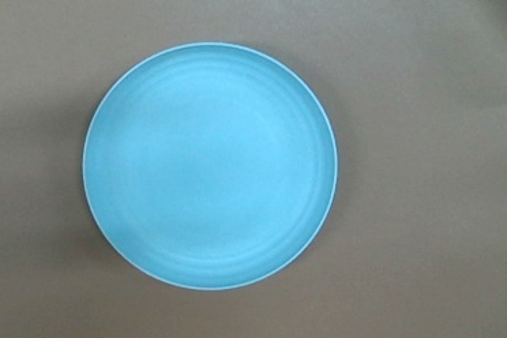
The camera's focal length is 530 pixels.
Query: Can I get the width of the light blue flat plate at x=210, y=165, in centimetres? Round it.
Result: My estimate is 21 cm.
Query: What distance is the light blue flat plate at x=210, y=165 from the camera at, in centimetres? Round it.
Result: Somewhere near 43 cm.
